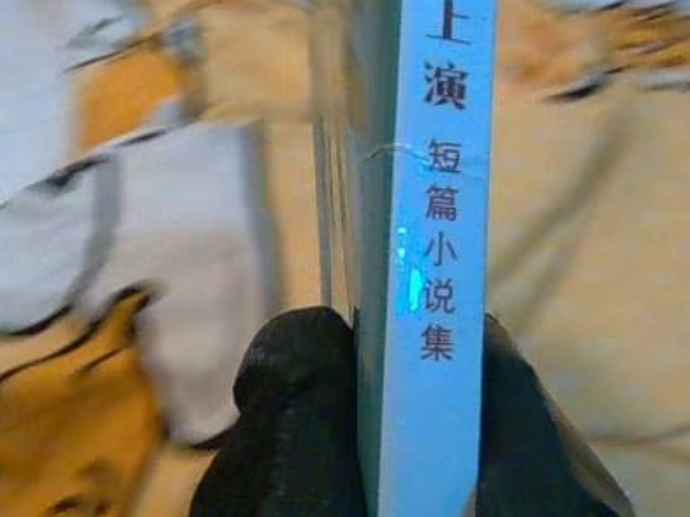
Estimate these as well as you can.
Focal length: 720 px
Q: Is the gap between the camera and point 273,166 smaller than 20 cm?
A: no
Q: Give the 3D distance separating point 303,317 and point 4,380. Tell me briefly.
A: I'd say 24.2 cm.
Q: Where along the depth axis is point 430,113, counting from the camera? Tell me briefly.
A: Somewhere near 6.5 cm.
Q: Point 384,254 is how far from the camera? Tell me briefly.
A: That's 6.3 cm.
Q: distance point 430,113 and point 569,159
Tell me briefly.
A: Somewhere around 34.9 cm.
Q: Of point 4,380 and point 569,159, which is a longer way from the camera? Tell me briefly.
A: Point 569,159 is the farther one.
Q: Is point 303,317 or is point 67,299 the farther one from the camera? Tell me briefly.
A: It would be point 67,299.
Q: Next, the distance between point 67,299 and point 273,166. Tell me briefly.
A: Somewhere around 11.4 cm.
